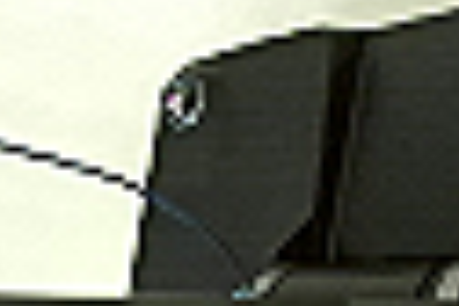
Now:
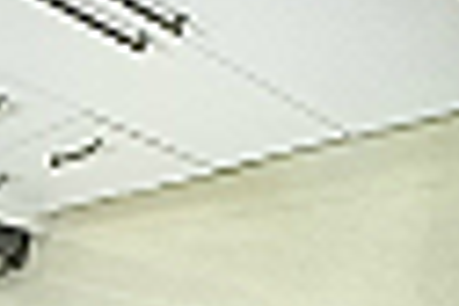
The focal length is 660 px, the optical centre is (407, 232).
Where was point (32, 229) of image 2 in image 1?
out of view
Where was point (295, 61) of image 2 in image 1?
out of view
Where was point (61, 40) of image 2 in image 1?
out of view
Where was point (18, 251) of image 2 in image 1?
out of view
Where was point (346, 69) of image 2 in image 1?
out of view
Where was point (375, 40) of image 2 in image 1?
out of view
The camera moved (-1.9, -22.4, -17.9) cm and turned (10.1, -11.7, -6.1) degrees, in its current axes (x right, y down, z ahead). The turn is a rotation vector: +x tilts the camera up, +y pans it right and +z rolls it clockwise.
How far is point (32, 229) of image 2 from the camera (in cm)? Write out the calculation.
Same point in image 1: out of view, so can't triangulate
Estimated depth: about 262.7 cm
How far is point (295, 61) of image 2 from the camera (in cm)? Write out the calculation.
Same point in image 1: out of view, so can't triangulate
Estimated depth: about 109.8 cm
